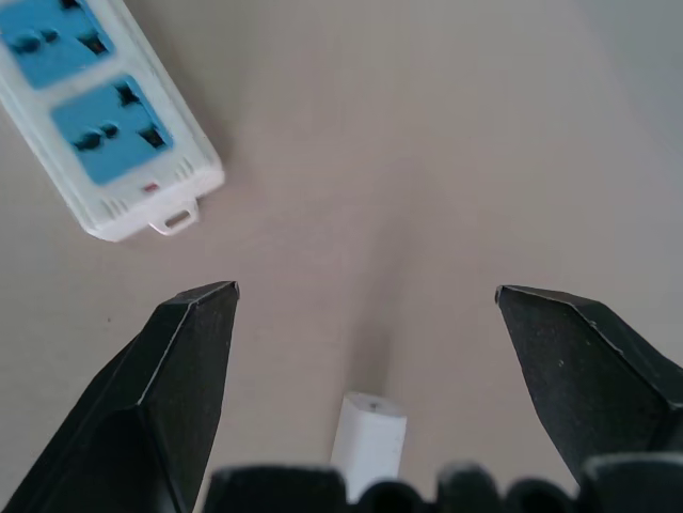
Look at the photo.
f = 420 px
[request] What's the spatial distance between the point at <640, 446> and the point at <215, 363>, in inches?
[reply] About 2.9 in
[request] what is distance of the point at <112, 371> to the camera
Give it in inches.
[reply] About 2.5 in
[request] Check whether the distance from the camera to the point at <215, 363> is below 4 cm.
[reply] No
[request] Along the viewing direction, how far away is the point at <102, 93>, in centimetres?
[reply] About 16.2 cm
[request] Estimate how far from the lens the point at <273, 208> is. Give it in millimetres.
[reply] About 214 mm
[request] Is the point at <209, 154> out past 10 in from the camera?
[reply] No
